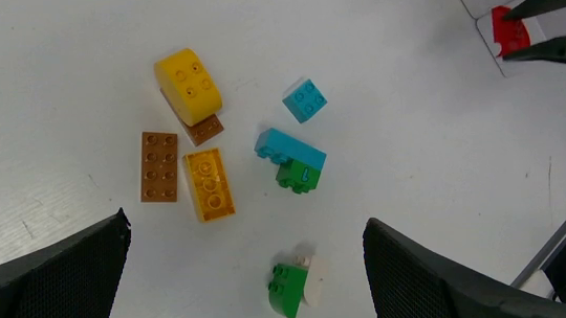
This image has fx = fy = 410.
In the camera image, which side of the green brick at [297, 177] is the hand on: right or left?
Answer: Left.
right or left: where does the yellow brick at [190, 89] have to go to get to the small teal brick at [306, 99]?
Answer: Right.
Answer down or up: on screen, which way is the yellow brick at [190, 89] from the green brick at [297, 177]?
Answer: Up.
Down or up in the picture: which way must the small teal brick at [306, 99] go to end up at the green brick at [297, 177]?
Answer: Down.
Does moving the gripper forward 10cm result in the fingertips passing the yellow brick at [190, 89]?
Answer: No.
